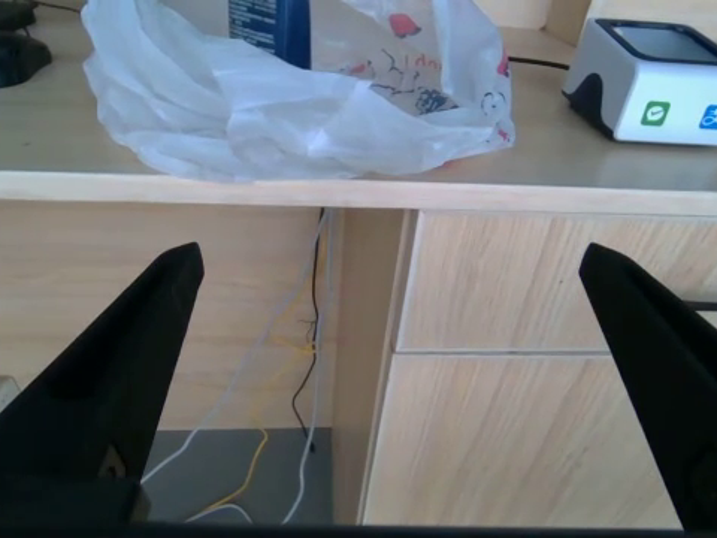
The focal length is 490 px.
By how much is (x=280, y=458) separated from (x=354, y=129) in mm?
1018

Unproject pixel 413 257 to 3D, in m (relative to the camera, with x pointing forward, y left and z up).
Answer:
(0.325, -0.034, 0.007)

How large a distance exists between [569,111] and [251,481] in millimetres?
976

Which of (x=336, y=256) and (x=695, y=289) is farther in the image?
(x=336, y=256)

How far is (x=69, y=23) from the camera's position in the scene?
0.534 m

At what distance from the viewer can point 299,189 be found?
0.922ft

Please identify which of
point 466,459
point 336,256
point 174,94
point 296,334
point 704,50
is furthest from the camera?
point 296,334

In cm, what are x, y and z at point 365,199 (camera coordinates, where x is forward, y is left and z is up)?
(29.0, -0.2, 4.1)

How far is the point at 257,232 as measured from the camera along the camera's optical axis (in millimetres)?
834

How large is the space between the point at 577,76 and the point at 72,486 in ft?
1.515

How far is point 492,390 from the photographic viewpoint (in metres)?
0.404

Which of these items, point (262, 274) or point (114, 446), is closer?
point (114, 446)

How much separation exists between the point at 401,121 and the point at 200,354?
2.912 ft

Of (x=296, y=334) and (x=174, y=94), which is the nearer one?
(x=174, y=94)

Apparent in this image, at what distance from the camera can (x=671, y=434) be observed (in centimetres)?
9.0

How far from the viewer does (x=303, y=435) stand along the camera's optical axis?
1125 mm

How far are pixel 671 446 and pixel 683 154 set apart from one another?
33.9 centimetres

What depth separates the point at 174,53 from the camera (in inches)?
10.05

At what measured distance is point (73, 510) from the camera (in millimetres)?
59

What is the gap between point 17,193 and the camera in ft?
0.897

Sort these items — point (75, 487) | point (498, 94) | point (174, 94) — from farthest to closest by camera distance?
point (498, 94), point (174, 94), point (75, 487)

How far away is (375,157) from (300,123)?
0.047 meters

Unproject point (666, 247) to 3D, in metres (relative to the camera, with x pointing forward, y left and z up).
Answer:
(0.323, -0.204, 0.014)
